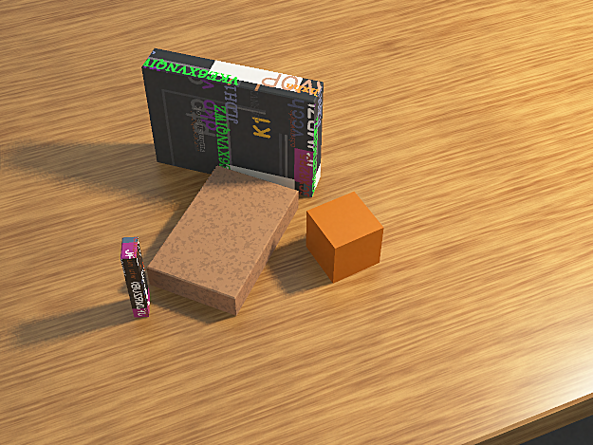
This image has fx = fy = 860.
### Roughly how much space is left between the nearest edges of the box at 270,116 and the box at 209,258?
Around 0.6 cm.

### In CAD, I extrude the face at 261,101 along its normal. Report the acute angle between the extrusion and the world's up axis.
Around 90 degrees.

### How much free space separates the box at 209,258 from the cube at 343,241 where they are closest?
Around 1.8 cm.

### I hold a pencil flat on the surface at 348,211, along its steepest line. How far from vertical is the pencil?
Around 90 degrees.

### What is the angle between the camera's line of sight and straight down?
Around 41 degrees.

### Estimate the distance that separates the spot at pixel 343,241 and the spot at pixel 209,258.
Around 8.5 cm.

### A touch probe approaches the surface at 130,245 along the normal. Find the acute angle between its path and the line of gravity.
Around 1 degree.

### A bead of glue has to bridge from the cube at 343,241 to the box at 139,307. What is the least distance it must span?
Around 10.6 cm.

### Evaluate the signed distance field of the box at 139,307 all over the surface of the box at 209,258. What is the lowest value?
Around 0.8 cm.

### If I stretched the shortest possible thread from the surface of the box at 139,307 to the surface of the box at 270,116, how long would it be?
Around 11.1 cm.

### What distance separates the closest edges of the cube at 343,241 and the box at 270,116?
Around 3.6 cm.

